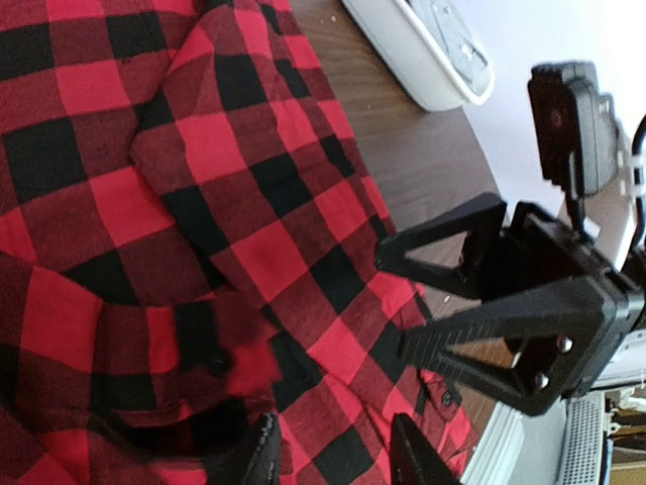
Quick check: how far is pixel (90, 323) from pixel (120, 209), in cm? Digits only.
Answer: 5.9
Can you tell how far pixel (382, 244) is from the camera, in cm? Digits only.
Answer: 17.3
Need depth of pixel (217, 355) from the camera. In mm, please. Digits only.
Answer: 157
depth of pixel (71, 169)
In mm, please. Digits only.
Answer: 131
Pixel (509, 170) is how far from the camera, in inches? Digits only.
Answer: 24.1
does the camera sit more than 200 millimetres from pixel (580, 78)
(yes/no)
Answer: no
